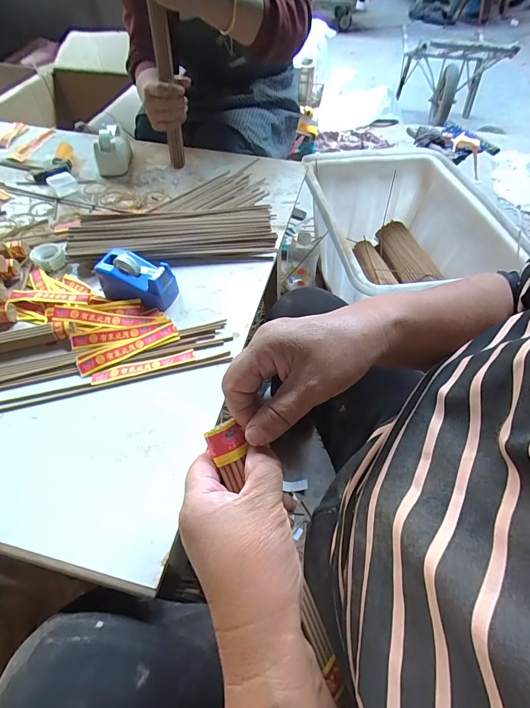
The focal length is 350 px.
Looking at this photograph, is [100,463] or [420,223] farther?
[420,223]

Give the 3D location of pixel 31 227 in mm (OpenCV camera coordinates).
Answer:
(-404, -219, 608)

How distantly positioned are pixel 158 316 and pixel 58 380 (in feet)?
0.471

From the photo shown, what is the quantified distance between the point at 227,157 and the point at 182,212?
26.1 cm

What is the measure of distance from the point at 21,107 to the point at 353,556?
1.496 metres

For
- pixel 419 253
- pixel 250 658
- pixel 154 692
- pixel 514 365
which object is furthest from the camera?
pixel 419 253

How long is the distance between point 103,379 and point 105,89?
4.094 feet

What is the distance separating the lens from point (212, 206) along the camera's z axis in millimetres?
621

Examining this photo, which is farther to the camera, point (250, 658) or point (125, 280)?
point (125, 280)

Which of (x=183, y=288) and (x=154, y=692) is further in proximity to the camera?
(x=183, y=288)

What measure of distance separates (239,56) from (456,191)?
0.641m

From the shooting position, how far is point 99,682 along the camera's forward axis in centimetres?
25.4

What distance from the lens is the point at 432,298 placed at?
265mm

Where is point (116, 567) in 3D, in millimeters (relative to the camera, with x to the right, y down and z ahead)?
(-131, 188, 311)

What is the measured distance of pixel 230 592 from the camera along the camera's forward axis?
0.172m

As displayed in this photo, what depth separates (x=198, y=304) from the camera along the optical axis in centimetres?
50.0

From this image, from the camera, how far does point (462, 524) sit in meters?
0.162

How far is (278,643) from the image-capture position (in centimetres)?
16.3

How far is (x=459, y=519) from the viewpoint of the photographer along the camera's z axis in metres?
0.165

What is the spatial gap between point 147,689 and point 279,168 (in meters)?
0.797

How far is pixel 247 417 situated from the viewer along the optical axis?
22.6cm

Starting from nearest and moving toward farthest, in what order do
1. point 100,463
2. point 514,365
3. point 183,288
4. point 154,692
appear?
point 514,365, point 154,692, point 100,463, point 183,288

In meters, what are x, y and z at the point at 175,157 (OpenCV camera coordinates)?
(-0.185, -0.408, 0.729)
